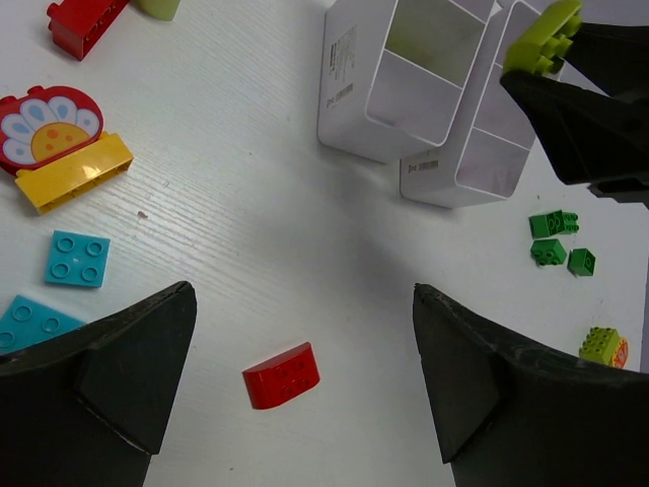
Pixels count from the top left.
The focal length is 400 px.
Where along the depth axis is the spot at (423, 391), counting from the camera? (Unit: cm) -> From the viewpoint of this photo, the spot at (423, 391) is 42.0 cm away.
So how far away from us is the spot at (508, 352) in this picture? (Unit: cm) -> The spot at (508, 352) has a depth from the camera of 8.2 cm.
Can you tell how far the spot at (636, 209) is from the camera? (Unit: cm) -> Seen from the camera, the spot at (636, 209) lies at a depth of 75.4 cm.
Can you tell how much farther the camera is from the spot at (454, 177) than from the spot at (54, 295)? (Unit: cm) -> The camera's distance to the spot at (454, 177) is greater than its distance to the spot at (54, 295) by 11.0 cm.
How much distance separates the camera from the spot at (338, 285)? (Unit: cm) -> The spot at (338, 285) lies at roughly 37.2 cm from the camera.
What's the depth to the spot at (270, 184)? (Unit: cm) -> Looking through the camera, the spot at (270, 184) is about 34.3 cm away.
